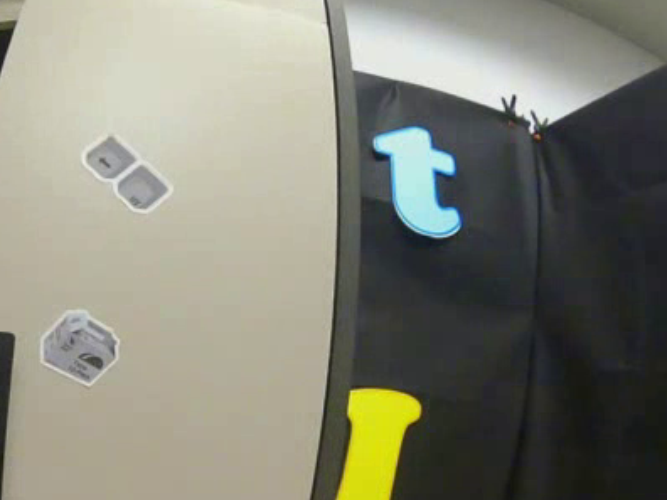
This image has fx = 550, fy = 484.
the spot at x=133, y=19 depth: 40.6 centimetres.
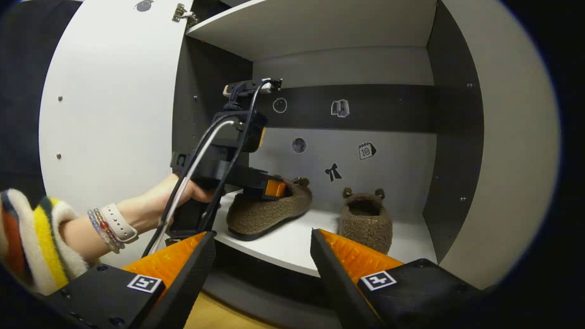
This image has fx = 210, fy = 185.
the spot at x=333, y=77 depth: 44.8 centimetres.
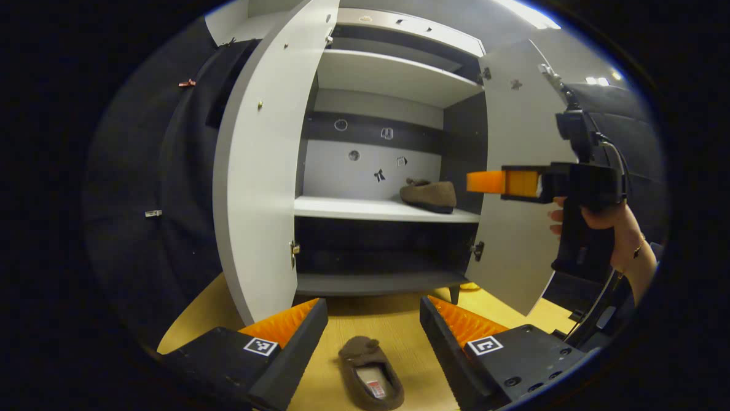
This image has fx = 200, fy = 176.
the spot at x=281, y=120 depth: 22.1 centimetres.
